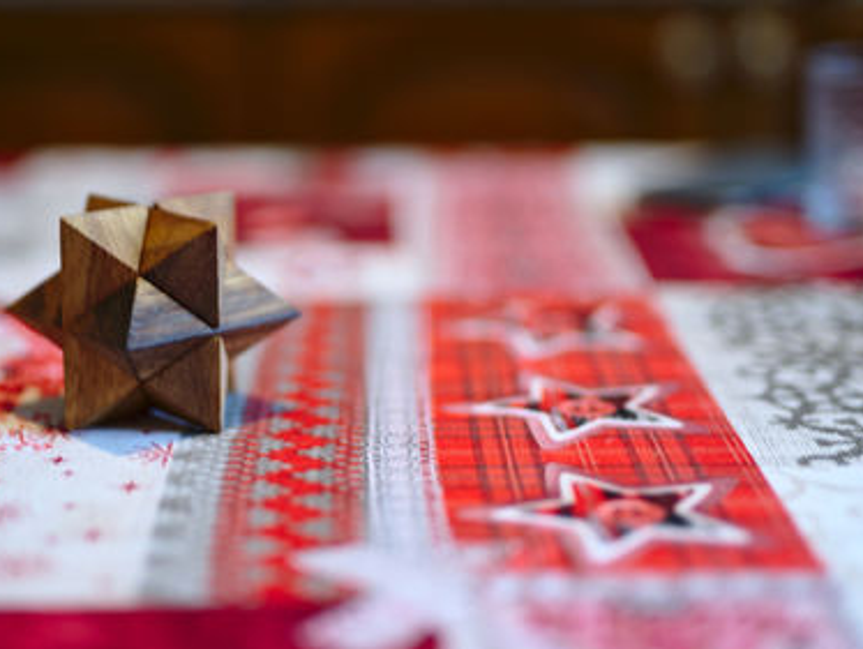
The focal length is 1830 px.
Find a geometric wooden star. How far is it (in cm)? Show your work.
Position in the image: (151, 308)
Endpoints: (65, 366), (231, 252)
Apparent size = √((231 − 65)² + (366 − 252)²) = 201 px
Physical size ≈ 5.8 cm
Depth = focal length × physical size ÷ apparent size = 1830 × 5.8 ÷ 201 = 52.8 cm
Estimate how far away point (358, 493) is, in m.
0.497
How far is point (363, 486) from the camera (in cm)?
50.1
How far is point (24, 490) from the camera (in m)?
0.495
